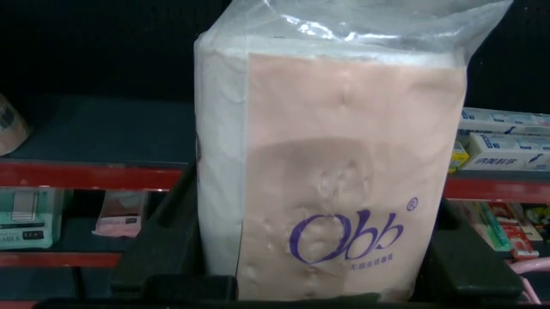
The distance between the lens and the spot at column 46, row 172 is 0.40 metres.
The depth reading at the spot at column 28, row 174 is 0.40 metres.
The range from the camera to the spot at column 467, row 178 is 0.44 metres.
